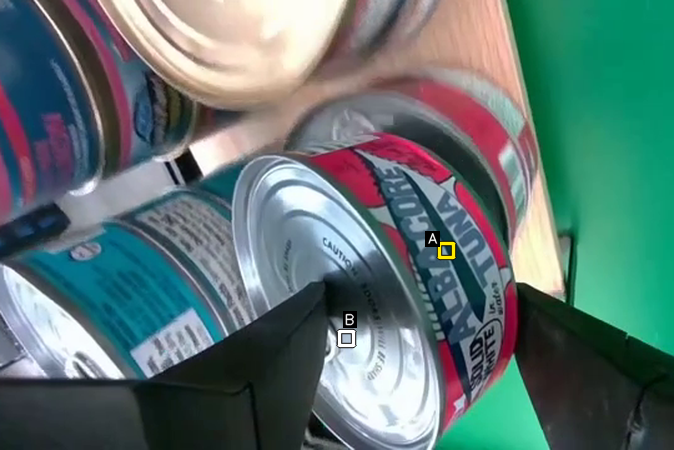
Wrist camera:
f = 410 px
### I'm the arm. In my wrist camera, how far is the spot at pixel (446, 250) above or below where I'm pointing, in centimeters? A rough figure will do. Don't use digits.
two centimetres up

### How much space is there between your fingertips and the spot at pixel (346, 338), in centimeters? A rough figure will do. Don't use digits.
two centimetres

